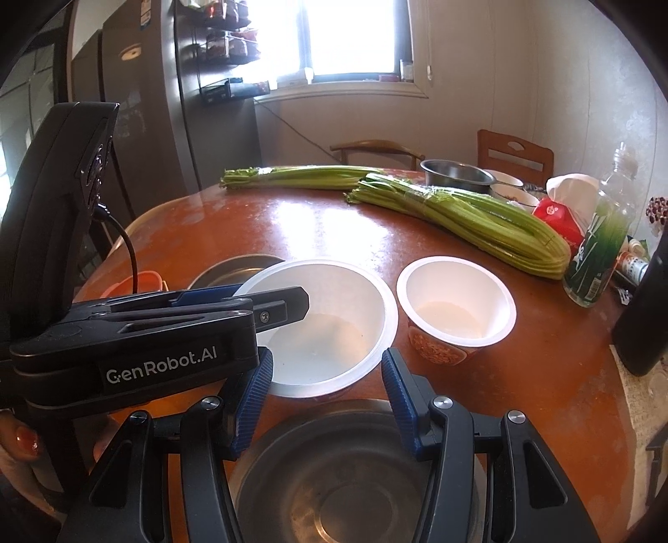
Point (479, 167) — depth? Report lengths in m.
0.914 meters
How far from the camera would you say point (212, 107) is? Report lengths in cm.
82.8 centimeters
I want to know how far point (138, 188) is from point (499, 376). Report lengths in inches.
53.5 inches
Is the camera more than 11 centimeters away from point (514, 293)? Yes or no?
Yes
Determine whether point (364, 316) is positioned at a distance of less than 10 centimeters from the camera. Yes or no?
No
